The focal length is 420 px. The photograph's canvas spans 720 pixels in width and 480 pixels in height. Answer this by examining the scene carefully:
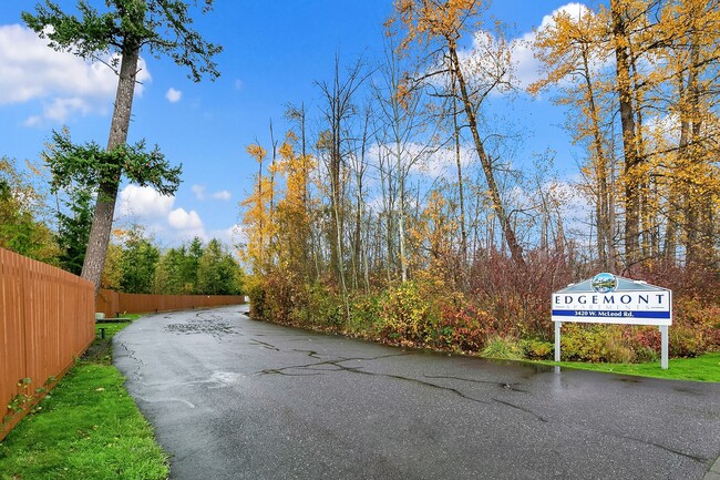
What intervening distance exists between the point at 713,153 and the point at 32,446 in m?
16.3

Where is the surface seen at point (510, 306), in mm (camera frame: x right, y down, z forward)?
(3674, 1627, 10320)

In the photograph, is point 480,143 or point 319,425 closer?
point 319,425

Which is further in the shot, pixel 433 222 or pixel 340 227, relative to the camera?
pixel 340 227

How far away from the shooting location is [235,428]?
447 cm

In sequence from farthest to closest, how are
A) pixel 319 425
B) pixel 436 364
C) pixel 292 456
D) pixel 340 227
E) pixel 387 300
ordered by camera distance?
pixel 340 227 > pixel 387 300 > pixel 436 364 > pixel 319 425 > pixel 292 456

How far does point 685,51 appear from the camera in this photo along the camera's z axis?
567 inches

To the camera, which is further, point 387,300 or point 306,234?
point 306,234

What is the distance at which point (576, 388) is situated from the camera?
248 inches

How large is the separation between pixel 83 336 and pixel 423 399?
9.09 metres

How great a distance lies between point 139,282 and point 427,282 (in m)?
36.1

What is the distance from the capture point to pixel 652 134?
13336 mm

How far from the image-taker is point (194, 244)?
54.5m

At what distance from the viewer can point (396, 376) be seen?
7.30 metres

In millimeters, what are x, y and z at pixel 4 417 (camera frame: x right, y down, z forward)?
(-3395, 1695, 4031)

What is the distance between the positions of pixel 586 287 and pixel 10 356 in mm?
9474

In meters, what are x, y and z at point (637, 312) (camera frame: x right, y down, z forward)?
(5.34, 1.39, 8.12)

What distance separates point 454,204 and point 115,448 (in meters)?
16.0

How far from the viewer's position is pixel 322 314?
18.5m

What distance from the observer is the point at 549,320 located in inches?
394

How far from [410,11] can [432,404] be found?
568 inches

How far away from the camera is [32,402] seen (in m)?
5.02

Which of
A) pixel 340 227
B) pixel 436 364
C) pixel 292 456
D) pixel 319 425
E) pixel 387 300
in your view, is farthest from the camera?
pixel 340 227
